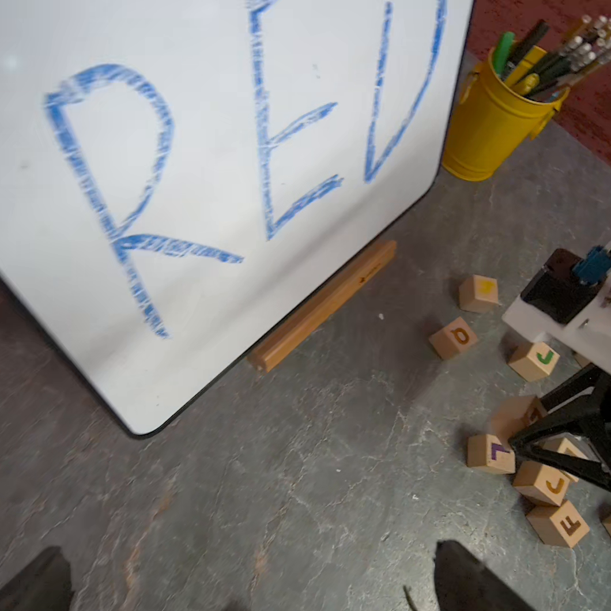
(1) up or down, end-effector frame, gripper line to the whiteboard at [165, 159], how far
[centimetres] Tell me briefly.
Solution: About 7.6 centimetres up.
(2) Along the gripper's axis, how far is the wooden stand at [273, 349] ahead of the jaws (centimetres)? Answer in a sentence.
Solution: It's 25.0 centimetres.
(3) Follow the gripper's pointing line: does it get within 3 centimetres of the wooden stand at [273, 349]? Yes or no?
Solution: No
(4) so is the whiteboard at [165, 159] left of the tool tip or what
Yes or no?
Solution: Yes
(5) How far is the whiteboard at [165, 159] in front of your fingers, counting only the gripper's forward direction (centimetres)? Tell me briefly.
Solution: 16.7 centimetres or so.
